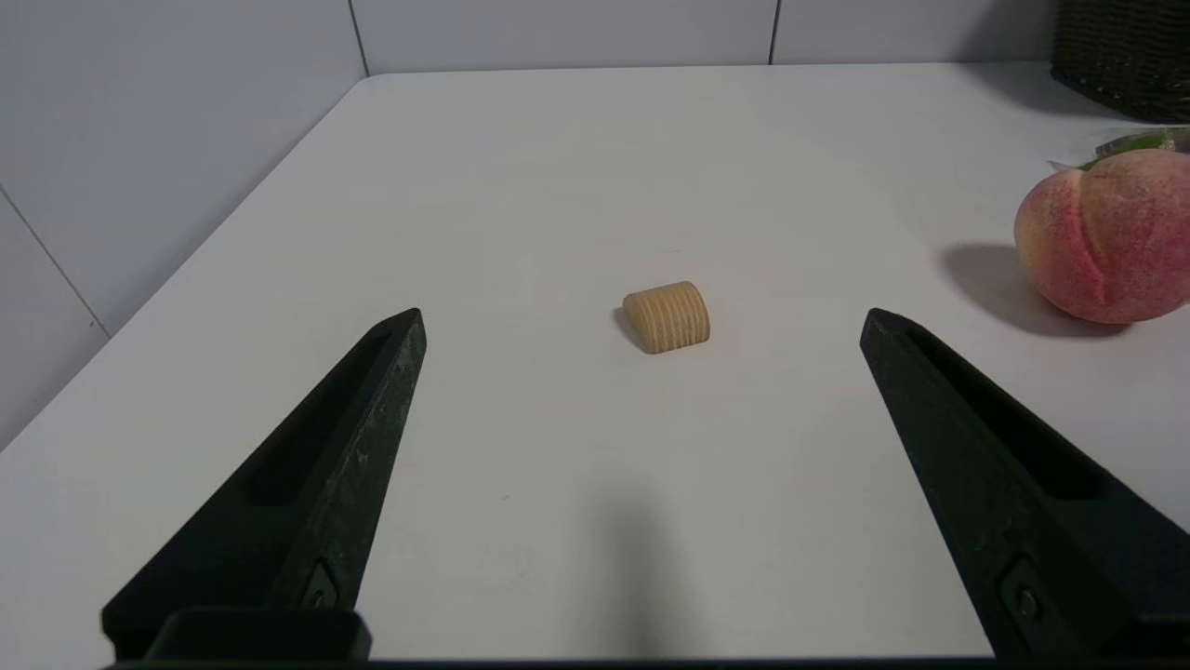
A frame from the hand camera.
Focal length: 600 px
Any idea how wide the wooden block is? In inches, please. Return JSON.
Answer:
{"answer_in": 1.4}
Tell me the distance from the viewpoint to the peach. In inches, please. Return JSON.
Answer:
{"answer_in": 10.5}
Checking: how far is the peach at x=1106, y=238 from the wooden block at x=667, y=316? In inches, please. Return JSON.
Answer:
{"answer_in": 7.9}
